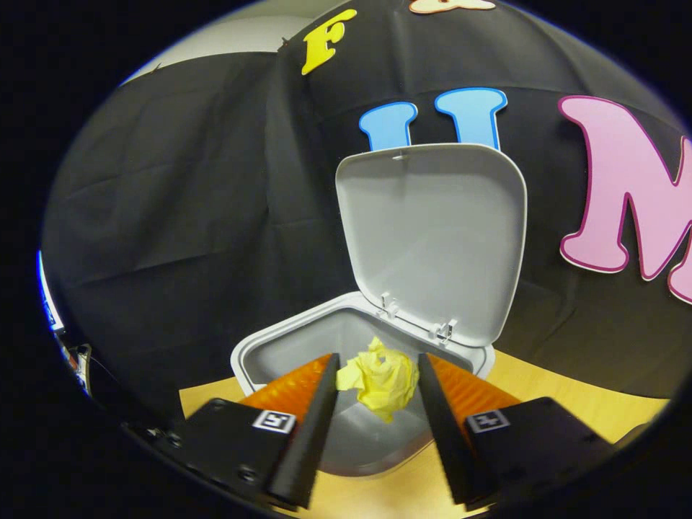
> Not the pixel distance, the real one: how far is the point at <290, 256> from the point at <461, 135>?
approx 56.9 cm
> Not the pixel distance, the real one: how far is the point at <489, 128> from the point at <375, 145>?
approx 25.9 cm
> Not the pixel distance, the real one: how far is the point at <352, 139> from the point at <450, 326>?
approx 51.9 cm
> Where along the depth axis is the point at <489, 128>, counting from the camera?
About 25.8 cm.
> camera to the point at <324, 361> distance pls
The point at <324, 361> sits about 13.7 cm away.
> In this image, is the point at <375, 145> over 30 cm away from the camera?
Yes.
